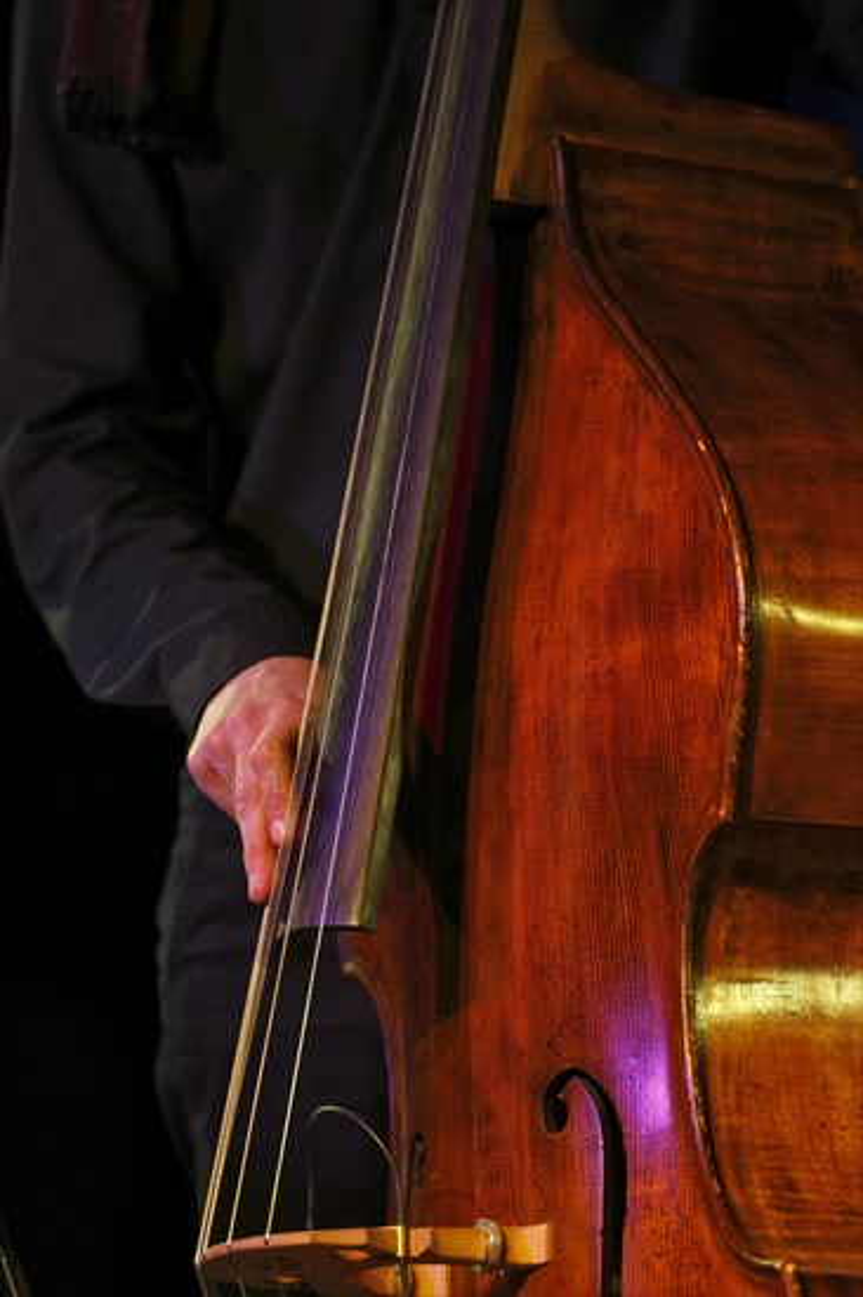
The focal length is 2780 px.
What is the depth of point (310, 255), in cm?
203.1
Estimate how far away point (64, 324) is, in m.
2.082
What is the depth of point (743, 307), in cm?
152.1
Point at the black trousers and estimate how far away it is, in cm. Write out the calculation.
Location: (213, 1034)
Endpoints: (185, 779), (336, 1222)
Span in the image = sqrt((336 - 185)^2 + (1222 - 779)^2) = 468 px
Real span: about 33.0 cm
Distance = focal length * real span / span in the image = 2780 * 33.0 / 468 = 196.0 cm
